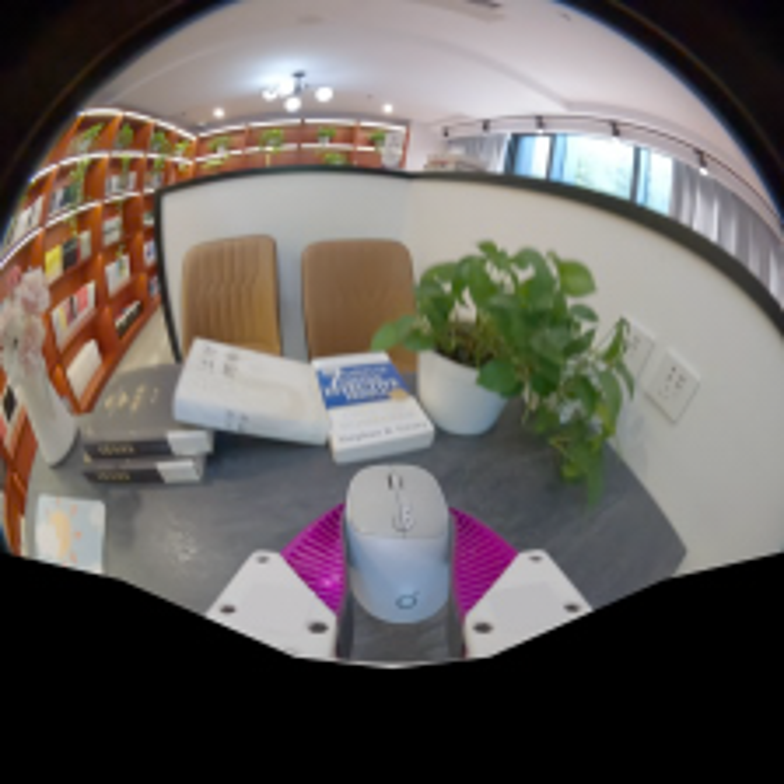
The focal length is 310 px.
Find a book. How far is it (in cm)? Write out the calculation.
Location: (372, 411)
Edges: (330, 412), (409, 395)
Apparent span = √((409 − 330)² + (412 − 395)²) = 81 px
Actual span ≈ 12.3 cm
Depth = focal length × actual span / apparent span = 310 × 12.3 / 81 = 47.1 cm
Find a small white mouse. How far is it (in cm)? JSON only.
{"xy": [397, 523], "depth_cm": 12.3}
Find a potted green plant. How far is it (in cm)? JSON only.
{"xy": [495, 320], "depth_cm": 29.0}
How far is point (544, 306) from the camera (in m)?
0.271
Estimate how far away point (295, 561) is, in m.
0.097
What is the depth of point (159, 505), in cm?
28.4
